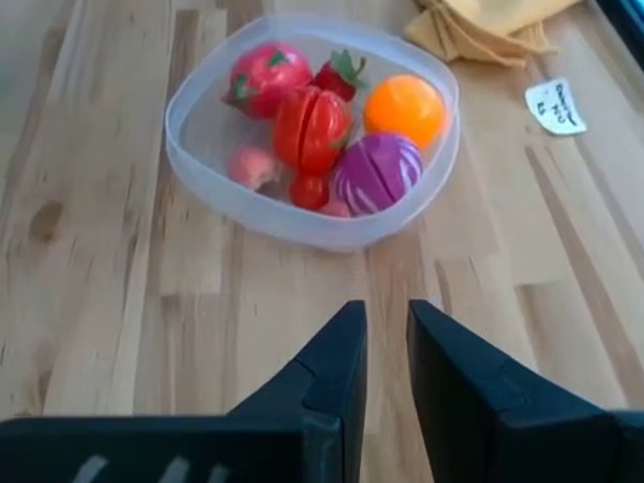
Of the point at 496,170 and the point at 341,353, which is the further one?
the point at 496,170

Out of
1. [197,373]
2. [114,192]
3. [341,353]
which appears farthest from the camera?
[114,192]

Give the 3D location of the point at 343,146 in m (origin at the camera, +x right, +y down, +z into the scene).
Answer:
(0.014, -0.061, 0.298)

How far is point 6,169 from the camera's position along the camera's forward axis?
325mm

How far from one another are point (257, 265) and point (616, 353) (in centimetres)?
22.2

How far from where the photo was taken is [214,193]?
0.289m

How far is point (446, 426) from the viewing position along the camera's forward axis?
7.6 centimetres

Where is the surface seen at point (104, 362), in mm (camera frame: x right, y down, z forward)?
(-117, 65, 257)

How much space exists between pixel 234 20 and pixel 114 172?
0.189 metres

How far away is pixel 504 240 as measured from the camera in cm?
30.4

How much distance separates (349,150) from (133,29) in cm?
25.1

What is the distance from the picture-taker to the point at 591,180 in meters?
0.332

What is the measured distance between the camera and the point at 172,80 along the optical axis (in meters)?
0.376

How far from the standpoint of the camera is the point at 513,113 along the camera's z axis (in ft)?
1.206

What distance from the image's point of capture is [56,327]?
0.266 meters

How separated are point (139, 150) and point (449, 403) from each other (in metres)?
0.316

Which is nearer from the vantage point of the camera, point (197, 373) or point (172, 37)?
point (197, 373)
